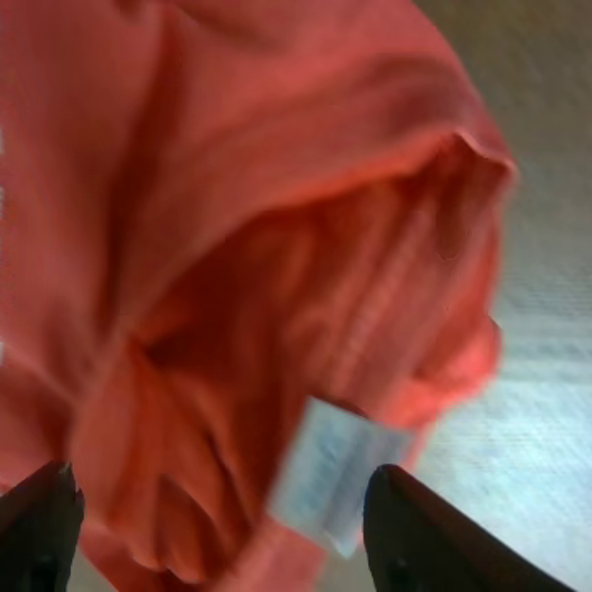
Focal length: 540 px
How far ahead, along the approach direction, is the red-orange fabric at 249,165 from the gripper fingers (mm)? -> 84
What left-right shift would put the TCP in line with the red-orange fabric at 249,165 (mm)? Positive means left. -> -8
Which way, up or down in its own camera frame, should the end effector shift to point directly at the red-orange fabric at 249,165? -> up
